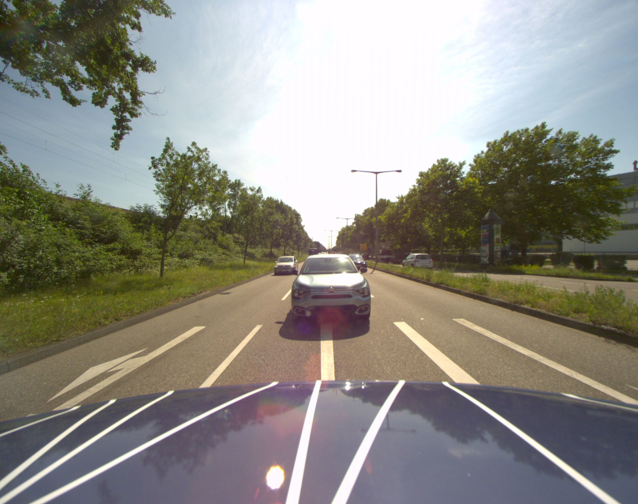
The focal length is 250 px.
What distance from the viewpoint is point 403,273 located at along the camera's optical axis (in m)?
14.7

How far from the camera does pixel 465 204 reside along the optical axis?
27.1 meters

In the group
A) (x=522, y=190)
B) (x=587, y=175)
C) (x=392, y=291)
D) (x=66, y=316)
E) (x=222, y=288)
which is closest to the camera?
(x=66, y=316)

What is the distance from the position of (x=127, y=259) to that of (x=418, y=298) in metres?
15.9

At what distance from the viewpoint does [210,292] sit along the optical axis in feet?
33.9

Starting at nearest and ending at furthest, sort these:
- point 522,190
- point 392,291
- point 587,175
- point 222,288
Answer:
point 392,291, point 222,288, point 587,175, point 522,190

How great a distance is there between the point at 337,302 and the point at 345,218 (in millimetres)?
55908

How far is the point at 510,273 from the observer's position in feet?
60.8

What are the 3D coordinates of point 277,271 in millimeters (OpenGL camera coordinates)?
(-3150, -1552, -18929)

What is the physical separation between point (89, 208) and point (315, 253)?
53.4 meters

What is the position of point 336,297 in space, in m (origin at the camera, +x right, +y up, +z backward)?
(0.35, -0.92, -4.89)

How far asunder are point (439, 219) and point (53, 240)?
3268 centimetres

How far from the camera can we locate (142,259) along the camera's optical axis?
14.9 meters

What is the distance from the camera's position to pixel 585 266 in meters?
22.7

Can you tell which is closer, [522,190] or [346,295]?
[346,295]

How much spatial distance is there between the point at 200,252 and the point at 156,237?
142 inches

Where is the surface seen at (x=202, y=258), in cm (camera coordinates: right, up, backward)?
(-1025, -56, -2166)

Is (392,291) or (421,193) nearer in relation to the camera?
(392,291)

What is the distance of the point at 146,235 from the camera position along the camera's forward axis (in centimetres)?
1864

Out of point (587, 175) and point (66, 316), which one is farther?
point (587, 175)

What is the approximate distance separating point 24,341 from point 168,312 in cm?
280

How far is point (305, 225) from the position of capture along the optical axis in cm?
5588

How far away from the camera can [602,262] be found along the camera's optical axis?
2183 cm
